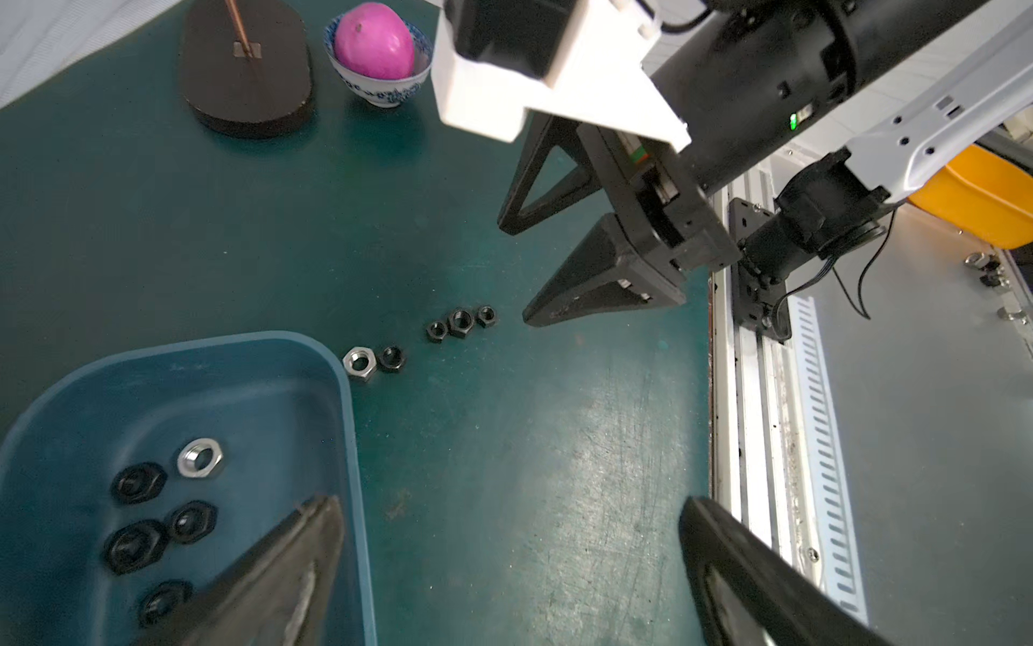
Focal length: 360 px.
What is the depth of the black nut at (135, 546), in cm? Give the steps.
Real size ≈ 2.5 cm
Endpoints: (126, 526), (145, 566)
Apparent size = √((145 − 126)² + (566 − 526)²) = 44 px
Distance from the camera = focal length × real size / apparent size = 360 × 2.5 / 44 = 20.5 cm
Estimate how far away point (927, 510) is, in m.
0.375
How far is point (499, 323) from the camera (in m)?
0.347
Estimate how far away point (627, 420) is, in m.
0.336
